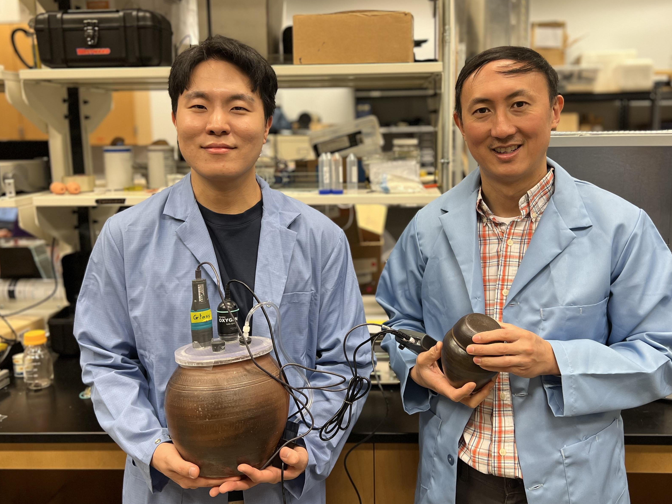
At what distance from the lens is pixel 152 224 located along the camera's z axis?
1202 mm

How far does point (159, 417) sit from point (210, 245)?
39 cm

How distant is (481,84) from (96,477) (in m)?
1.90

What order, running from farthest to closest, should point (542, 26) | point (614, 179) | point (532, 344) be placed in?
point (542, 26) → point (614, 179) → point (532, 344)

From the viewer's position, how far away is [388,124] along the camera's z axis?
15.9 ft

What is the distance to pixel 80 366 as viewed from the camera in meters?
1.72

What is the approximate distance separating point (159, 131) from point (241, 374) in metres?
4.82

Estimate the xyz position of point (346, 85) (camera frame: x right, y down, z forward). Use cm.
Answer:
(4, -68, 217)

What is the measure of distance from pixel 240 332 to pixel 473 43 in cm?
169

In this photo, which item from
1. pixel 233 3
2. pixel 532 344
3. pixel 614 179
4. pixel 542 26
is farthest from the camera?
pixel 542 26

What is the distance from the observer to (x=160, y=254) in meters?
1.19

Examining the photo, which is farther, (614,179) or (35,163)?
(35,163)

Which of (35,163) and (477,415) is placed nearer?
(477,415)

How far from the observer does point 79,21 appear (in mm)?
1762

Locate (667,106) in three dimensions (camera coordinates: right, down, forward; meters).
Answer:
(3.05, -1.34, 4.77)

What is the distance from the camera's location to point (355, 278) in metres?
1.27

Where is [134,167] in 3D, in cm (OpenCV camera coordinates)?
(-80, -34, 215)

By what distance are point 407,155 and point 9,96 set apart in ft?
4.72

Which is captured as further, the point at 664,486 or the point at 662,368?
the point at 664,486

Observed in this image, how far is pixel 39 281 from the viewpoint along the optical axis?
7.45 ft

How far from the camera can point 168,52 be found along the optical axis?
1.86 meters

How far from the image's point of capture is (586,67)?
4.17 metres

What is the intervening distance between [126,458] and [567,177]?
4.00 ft
